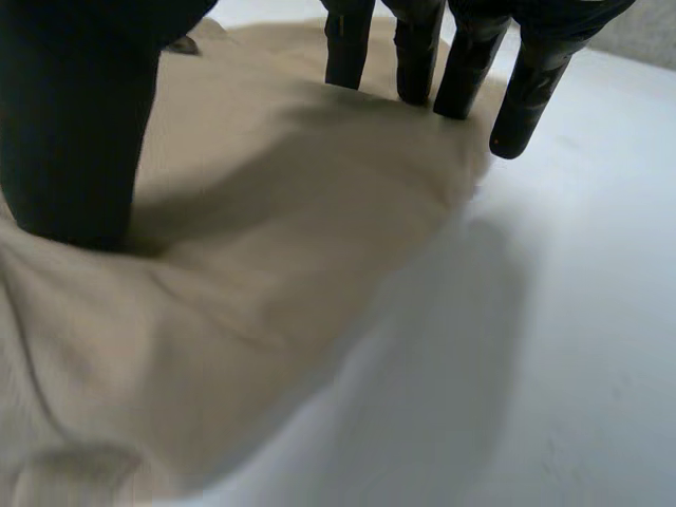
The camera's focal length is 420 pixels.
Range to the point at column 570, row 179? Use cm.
29.8
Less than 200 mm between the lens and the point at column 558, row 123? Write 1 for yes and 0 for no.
0
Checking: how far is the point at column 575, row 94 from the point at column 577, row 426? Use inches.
14.1
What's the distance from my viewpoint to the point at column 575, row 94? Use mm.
409
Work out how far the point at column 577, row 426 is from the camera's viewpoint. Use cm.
17.1
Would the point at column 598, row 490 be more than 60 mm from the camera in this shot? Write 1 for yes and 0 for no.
1
